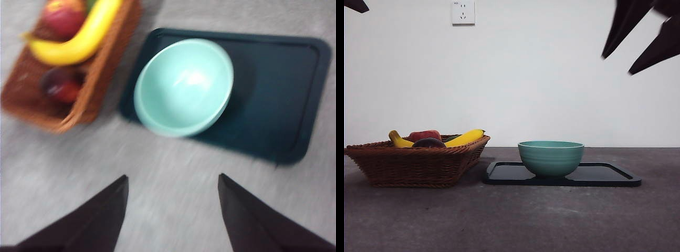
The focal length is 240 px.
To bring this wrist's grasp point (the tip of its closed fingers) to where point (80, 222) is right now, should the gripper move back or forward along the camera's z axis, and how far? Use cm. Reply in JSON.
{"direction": "back", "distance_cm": 4.5}

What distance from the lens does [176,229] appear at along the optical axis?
0.292 meters

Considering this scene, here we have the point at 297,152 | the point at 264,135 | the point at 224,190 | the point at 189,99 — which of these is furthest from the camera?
the point at 189,99

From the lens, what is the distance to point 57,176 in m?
0.385

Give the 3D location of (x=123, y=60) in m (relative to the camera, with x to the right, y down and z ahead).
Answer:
(-0.084, -0.113, 0.412)

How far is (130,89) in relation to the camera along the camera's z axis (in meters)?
0.382

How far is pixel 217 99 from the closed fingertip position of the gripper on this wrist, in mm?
185

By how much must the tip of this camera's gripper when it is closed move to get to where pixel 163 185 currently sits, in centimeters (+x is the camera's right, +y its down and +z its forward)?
(-1.3, 5.1, 19.3)

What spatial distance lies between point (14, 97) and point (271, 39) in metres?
0.427

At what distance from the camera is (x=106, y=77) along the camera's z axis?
1.262ft

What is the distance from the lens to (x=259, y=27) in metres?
0.335

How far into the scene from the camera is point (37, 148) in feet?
1.383

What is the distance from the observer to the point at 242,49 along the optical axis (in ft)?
1.087

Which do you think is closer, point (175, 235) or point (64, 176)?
point (175, 235)

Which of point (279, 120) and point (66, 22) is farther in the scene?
point (66, 22)

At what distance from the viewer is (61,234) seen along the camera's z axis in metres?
0.072

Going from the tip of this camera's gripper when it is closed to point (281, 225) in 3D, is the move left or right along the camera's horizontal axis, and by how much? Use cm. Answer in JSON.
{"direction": "right", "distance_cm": 3.3}

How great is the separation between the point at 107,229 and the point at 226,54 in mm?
301

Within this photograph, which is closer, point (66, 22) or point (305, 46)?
point (305, 46)

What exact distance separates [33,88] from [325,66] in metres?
0.464

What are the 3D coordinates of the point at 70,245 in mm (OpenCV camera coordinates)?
(-29, 34, 68)

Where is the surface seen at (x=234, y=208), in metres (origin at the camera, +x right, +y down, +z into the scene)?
(0.025, 0.034, 0.097)

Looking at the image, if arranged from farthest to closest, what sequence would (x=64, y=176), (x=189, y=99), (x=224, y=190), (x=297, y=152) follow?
(x=64, y=176) → (x=189, y=99) → (x=297, y=152) → (x=224, y=190)

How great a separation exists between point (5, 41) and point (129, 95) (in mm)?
422

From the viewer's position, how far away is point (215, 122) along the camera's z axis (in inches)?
12.35

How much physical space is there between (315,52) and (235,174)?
178mm

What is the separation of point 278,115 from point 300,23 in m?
0.133
